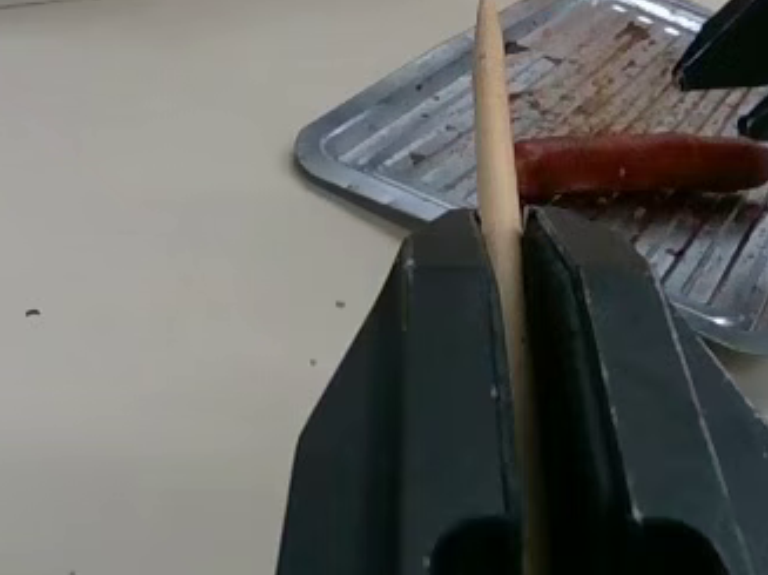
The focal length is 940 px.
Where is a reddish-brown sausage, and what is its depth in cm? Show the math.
Pixel: (637, 165)
Edge pixels: (643, 135), (646, 193)
Apparent size = √((646 − 643)² + (193 − 135)²) = 58 px
Actual size ≈ 1.6 cm
Depth = focal length × actual size / apparent size = 940 × 1.6 / 58 = 25.9 cm
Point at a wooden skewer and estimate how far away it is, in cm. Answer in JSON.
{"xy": [489, 120], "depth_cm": 12.2}
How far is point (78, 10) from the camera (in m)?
0.311
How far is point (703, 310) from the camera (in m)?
0.228
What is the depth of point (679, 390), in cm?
6.7
